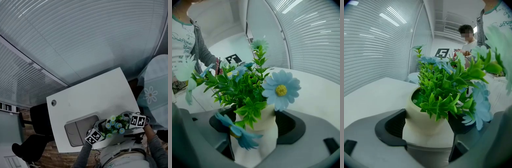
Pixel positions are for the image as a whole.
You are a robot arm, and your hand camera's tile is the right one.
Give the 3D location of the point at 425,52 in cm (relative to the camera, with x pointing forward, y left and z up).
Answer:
(160.3, 9.7, 111.0)

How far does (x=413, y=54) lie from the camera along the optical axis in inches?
35.70

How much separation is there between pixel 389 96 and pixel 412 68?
92.5 cm

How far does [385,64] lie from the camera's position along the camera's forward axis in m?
0.402

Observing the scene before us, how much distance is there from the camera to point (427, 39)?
143.5 centimetres

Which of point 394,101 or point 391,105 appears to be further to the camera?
point 394,101

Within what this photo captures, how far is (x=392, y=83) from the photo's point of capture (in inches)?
11.98

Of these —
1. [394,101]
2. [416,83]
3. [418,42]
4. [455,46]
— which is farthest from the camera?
[455,46]

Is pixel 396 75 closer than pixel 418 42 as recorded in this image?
Yes

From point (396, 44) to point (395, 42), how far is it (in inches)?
0.91

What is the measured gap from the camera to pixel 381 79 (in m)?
0.325

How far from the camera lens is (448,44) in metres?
2.350

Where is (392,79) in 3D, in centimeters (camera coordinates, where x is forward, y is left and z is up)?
(36.3, 29.5, 3.8)

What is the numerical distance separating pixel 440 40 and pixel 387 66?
3265 mm

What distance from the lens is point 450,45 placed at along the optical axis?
7.690 ft

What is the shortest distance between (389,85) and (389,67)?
1.087 feet

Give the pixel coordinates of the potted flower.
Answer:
(423, 126)

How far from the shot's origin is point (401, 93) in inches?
9.18
